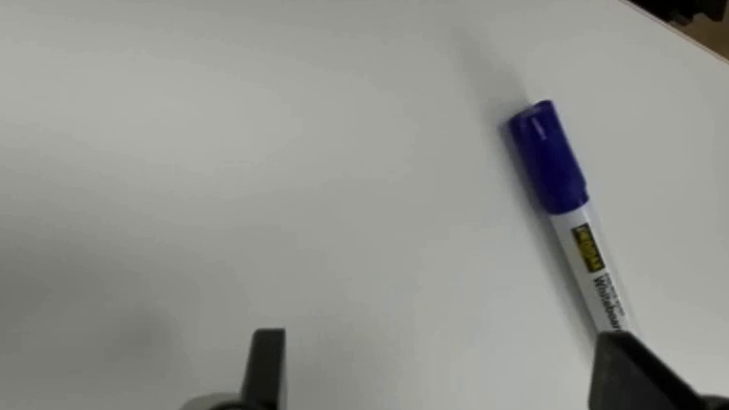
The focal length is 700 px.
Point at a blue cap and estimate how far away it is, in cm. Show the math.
Position in the image: (556, 176)
Edges: (526, 109), (570, 210)
Apparent size = sqrt((570 - 526)^2 + (210 - 109)^2) = 110 px
True size: about 4.0 cm
Distance from the camera = focal length * true size / apparent size = 700 * 4.0 / 110 = 25.5 cm
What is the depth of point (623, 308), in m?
0.271
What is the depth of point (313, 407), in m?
0.226
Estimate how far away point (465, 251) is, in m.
0.246
